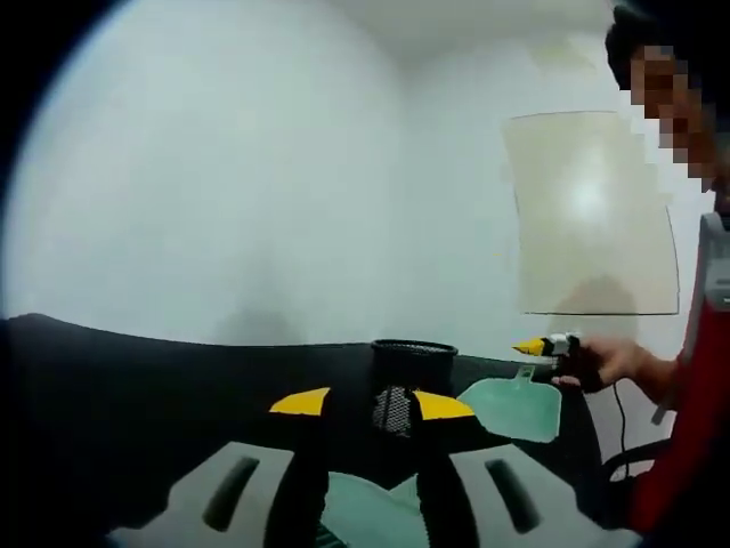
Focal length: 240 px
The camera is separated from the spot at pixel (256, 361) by 0.432 meters.
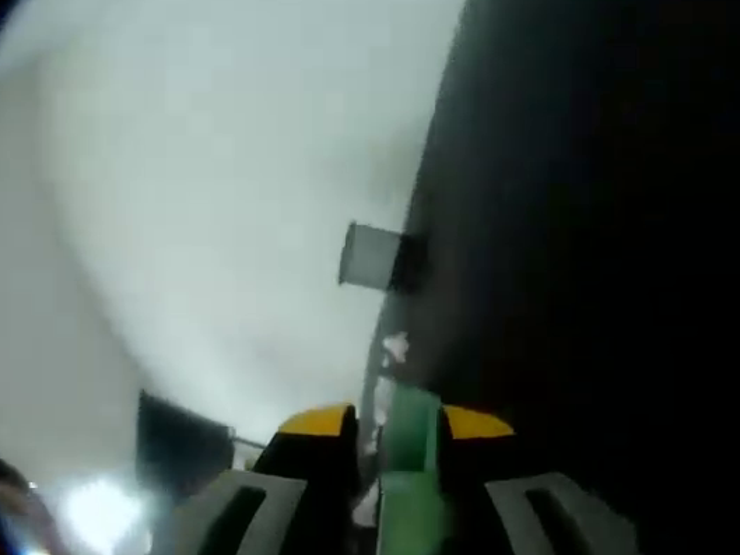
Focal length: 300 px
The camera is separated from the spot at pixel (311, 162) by 0.637 meters.
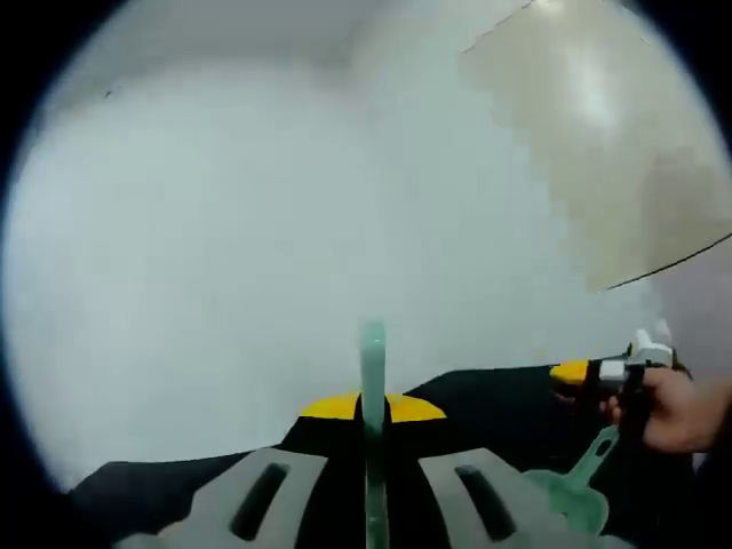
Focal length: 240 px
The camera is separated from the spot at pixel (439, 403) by 0.522 meters.
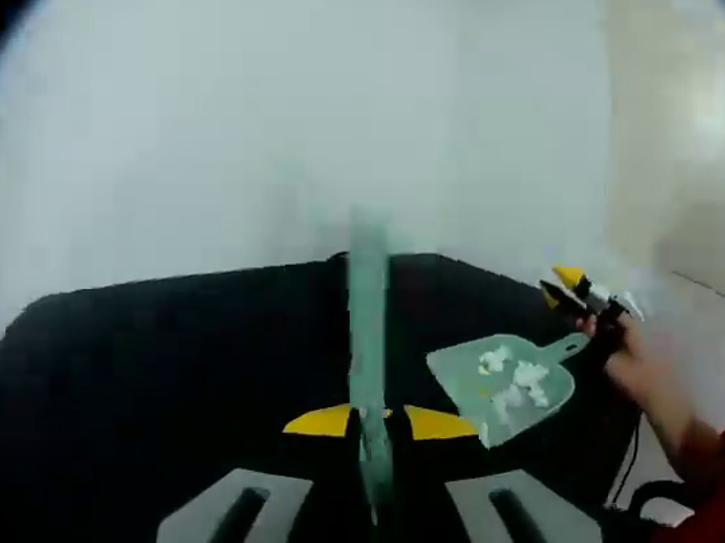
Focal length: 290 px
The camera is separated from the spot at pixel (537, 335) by 0.381 meters.
